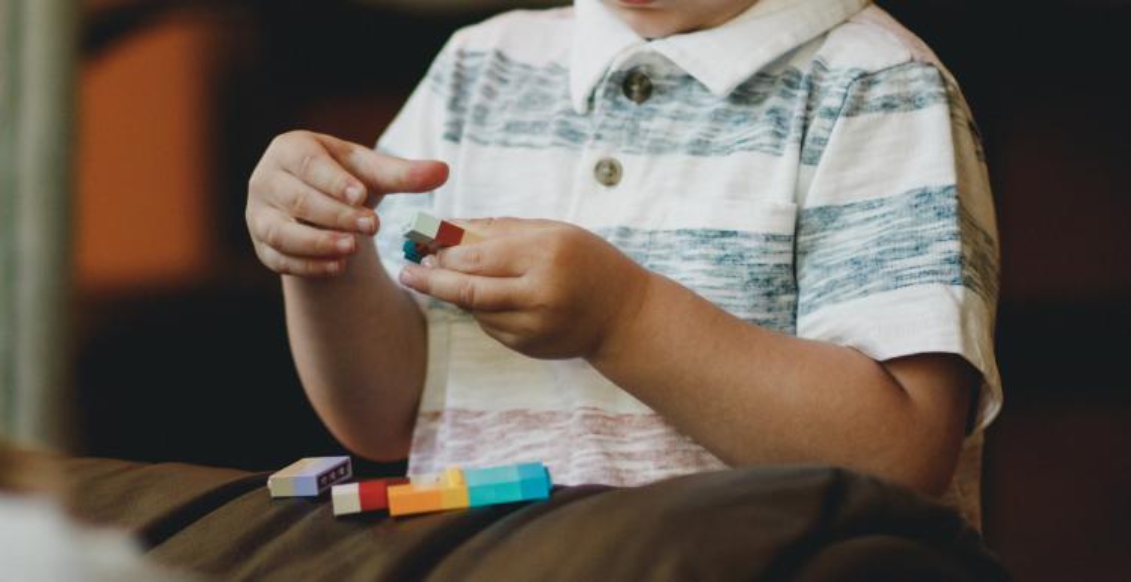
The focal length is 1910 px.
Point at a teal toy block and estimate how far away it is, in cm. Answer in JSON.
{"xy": [507, 484], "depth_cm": 58.4}
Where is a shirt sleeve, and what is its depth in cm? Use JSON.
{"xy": [902, 225], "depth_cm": 74.5}
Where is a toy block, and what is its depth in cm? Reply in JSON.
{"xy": [309, 477], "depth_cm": 62.8}
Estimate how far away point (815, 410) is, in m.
0.712
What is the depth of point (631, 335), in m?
0.710
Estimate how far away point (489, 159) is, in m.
0.858
